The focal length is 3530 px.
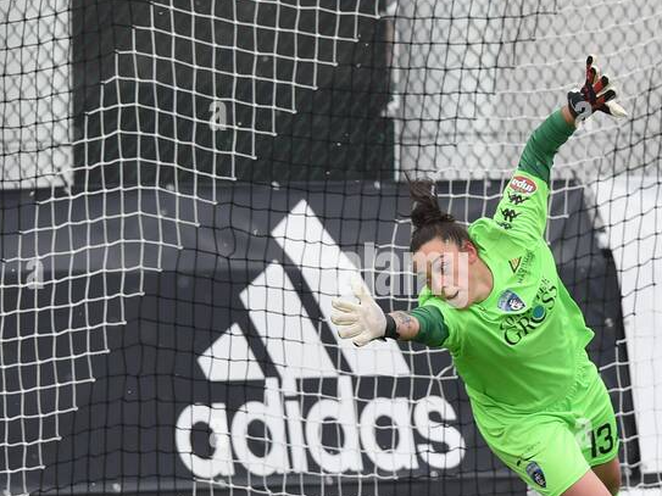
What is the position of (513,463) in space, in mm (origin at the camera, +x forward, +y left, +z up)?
(14494, -752, -888)

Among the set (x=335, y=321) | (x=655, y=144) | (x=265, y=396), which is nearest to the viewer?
(x=335, y=321)

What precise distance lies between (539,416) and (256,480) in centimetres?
460

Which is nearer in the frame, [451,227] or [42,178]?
[451,227]

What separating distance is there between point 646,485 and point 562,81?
17.6ft

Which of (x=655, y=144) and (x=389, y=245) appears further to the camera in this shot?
(x=655, y=144)

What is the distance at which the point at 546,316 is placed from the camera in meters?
14.5

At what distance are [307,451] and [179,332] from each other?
37.1 inches

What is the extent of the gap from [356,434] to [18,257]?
6.73 feet

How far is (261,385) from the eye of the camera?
18937mm

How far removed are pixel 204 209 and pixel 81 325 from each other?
1.01 m

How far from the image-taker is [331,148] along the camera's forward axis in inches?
913

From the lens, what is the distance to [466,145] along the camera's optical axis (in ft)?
77.5

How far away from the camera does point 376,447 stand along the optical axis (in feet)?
62.6

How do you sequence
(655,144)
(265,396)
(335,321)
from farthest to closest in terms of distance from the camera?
(655,144), (265,396), (335,321)

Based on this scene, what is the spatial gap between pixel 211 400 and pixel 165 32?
269 centimetres

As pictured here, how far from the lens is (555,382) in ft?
47.7

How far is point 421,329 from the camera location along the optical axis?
13328 millimetres

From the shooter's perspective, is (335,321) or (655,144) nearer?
(335,321)

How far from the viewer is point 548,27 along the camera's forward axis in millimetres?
24268

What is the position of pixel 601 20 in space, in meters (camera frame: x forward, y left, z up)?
(24.89, -1.91, 1.61)

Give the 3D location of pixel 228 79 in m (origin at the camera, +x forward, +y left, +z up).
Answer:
(23.65, 0.68, 1.12)

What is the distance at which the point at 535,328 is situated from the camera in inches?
566
